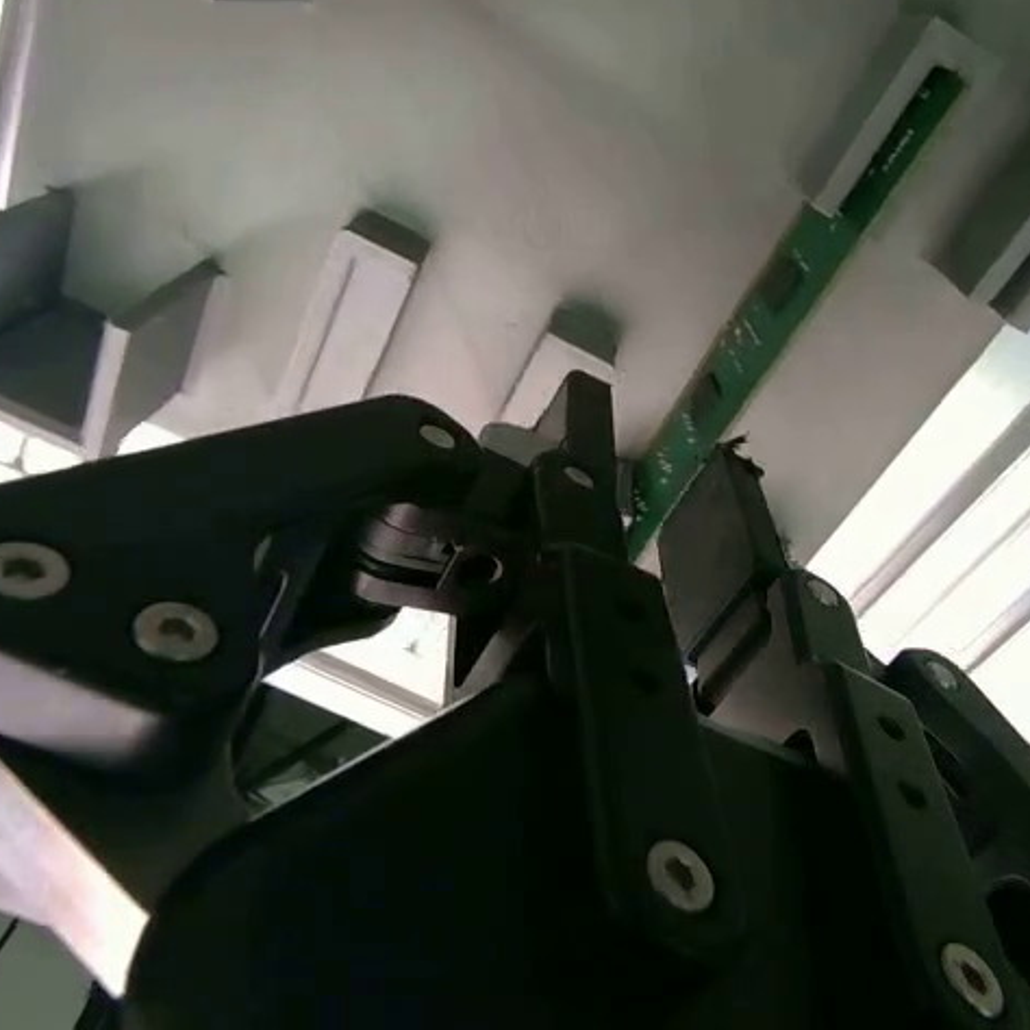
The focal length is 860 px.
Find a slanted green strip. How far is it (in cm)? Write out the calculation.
Location: (818, 242)
Edges: (634, 511), (938, 68)
Size in the image = sqrt((938 - 634)**2 + (511 - 68)**2) = 537 px
True size ~ 10.6 cm
Distance = focal length * true size / size in the image = 860 * 10.6 / 537 = 17.0 cm
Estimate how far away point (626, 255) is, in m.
0.186
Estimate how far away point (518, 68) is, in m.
0.168
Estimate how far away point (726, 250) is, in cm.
18.4
